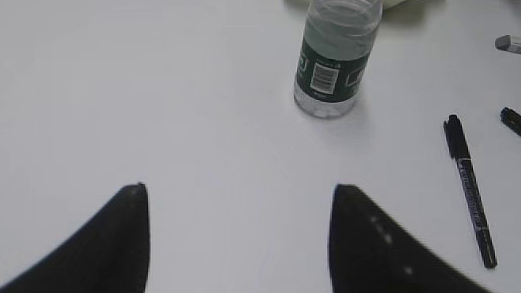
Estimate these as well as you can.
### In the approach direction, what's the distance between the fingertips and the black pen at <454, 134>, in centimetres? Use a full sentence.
The approach depth from the fingertips to the black pen at <454, 134> is about 29.6 centimetres.

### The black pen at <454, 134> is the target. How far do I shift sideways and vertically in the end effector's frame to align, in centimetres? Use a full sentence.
To center the black pen at <454, 134> on the tool axis, the gripper moves 19.7 centimetres to the right and 12.2 centimetres down.

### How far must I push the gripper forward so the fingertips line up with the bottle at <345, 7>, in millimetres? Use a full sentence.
The approach-axis offset between the TCP and the bottle at <345, 7> is 272 millimetres.

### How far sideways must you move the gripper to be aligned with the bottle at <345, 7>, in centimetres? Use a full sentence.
The left/right gap between the gripper fingers and the bottle at <345, 7> measures 8.6 centimetres to the right.

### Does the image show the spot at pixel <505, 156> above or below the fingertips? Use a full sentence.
In the image, the spot at pixel <505, 156> is above the fingertips.

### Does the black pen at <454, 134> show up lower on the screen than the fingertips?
No.

